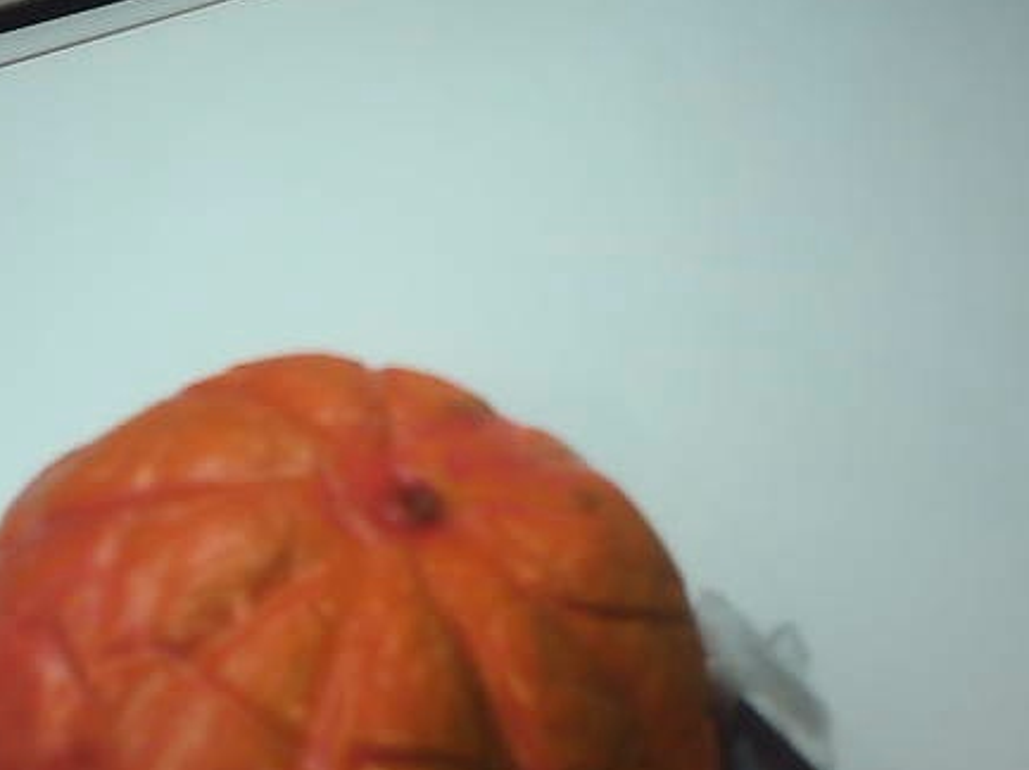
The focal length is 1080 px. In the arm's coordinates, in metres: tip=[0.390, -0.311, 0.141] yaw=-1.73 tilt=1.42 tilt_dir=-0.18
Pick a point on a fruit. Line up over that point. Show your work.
Fruit: at (324, 614)
Going straight down, the gripper lands at: (273, 727)
Error right in the picture ~ 0.002 m
Error up in the picture ~ -0.005 m (measured parallel to the ground, though from here the point appears above the landing spot)
Picture right, in the arm's axes = (cos(yaw), sin(yaw)) = (cos(-1.73), sin(-1.73)) = (-0.159, -0.987)
Picture up, in the arm's axes = (-sin(yaw), cos(yaw)) = (0.987, -0.159)
Move = error right * picture right + error up * picture up = 0.002 * (-0.159, -0.987) + (-0.005) * (0.987, -0.159) = (-0.005, -0.001) m
New position = tip + move = (0.390, -0.311) + (-0.005, -0.001) = (0.385, -0.312) m
Distance to move = sqrt((-0.005)**2 + (-0.001)**2) = 0.005 m
Lined up to begin with (within 0.02 m)? 0.005 < 0.02, so yes
